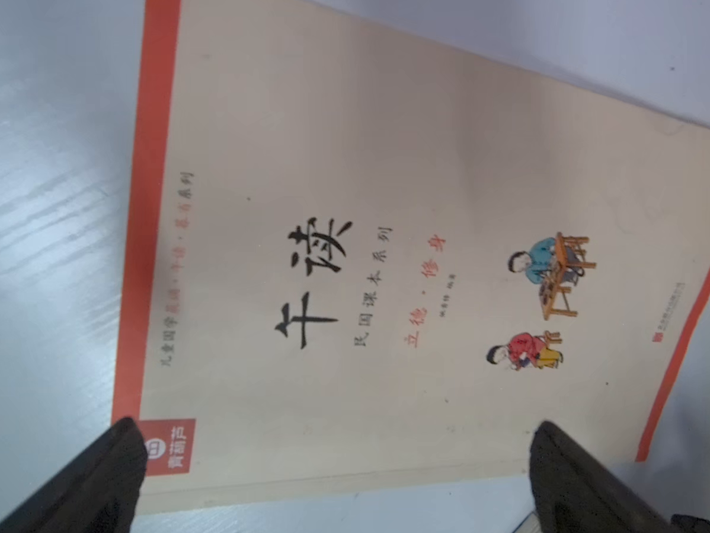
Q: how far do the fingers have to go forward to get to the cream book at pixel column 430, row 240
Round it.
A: About 6 cm.
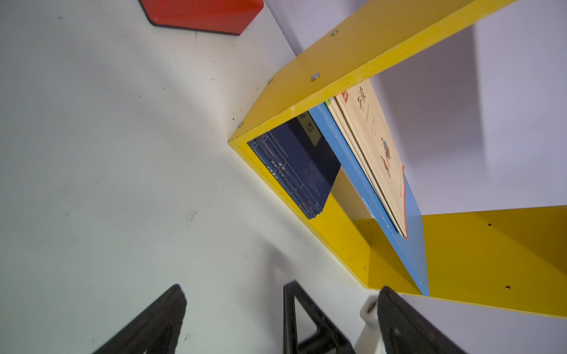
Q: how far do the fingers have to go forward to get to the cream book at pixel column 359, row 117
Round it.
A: About 20 cm.
